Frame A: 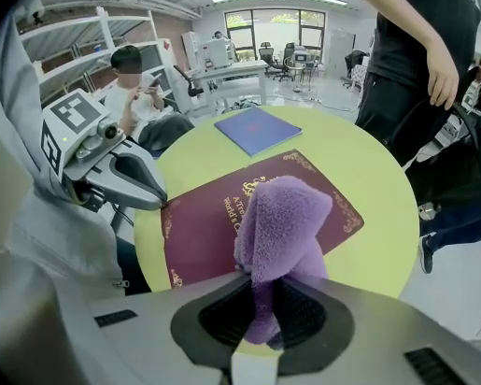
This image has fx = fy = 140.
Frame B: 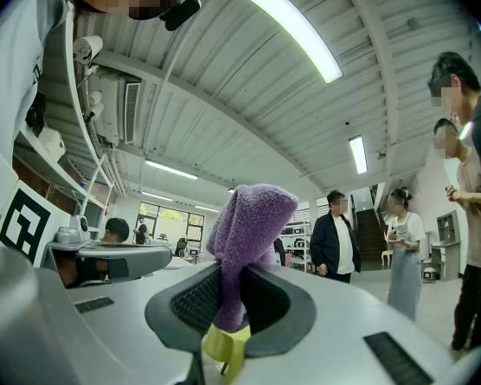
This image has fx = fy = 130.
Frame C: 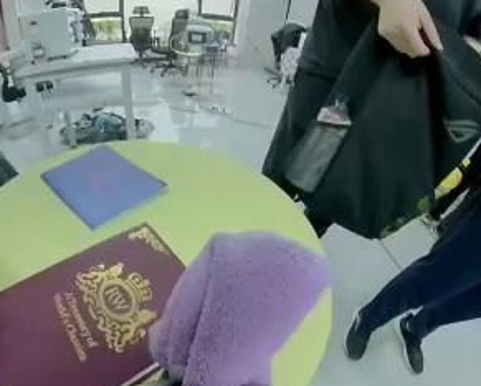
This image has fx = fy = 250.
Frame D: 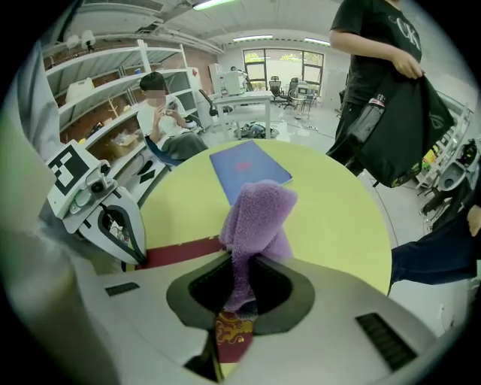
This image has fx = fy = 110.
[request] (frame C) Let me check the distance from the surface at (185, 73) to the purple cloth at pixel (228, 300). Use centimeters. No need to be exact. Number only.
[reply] 495
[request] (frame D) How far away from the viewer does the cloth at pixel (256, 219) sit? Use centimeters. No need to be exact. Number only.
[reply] 10
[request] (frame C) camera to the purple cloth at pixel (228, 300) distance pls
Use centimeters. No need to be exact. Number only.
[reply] 9
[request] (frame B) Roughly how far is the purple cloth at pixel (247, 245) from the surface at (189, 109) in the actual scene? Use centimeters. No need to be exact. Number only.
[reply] 240
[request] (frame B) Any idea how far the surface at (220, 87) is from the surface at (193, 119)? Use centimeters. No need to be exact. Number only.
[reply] 78
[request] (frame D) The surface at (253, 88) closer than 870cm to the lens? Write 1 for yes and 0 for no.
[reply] 1
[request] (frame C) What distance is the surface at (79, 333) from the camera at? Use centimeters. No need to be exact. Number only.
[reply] 17
